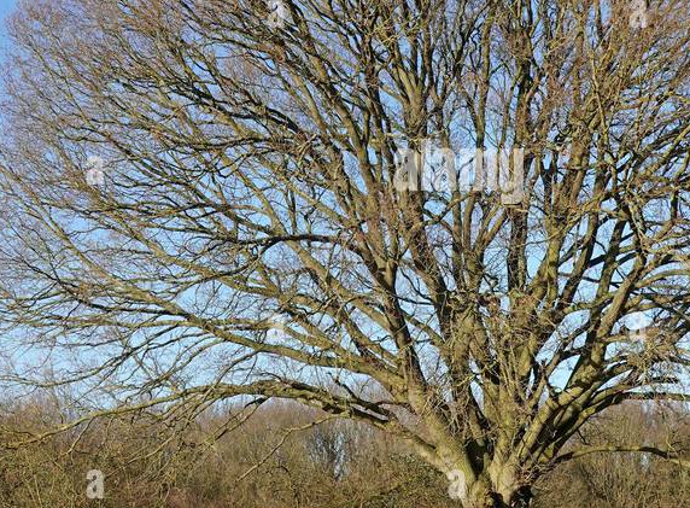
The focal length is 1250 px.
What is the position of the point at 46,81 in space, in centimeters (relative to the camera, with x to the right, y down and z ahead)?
(-526, -306, 2264)

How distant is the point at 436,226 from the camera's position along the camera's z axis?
69.1 feet

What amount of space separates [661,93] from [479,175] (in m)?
3.35

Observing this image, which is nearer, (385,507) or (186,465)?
(186,465)

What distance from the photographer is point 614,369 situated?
70.6 feet

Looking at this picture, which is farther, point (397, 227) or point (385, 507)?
point (385, 507)

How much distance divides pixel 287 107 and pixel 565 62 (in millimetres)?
5279

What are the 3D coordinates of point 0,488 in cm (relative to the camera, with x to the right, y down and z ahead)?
(-688, 470, 2598)

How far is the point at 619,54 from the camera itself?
1999cm

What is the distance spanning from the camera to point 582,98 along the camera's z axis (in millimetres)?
20213

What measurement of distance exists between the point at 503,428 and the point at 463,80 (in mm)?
6166

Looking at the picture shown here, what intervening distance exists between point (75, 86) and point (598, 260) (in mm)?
9748

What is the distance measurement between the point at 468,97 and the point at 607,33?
2685 mm

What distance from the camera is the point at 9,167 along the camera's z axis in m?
22.7

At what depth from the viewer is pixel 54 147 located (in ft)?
73.5

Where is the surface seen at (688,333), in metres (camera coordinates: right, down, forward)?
(5.73, 1.33, 20.50)

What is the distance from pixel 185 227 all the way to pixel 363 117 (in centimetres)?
380

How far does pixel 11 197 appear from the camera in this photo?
74.6ft

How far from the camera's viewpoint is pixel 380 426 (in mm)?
23247

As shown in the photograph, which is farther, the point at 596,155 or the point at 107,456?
the point at 107,456

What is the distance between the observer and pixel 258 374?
2280cm
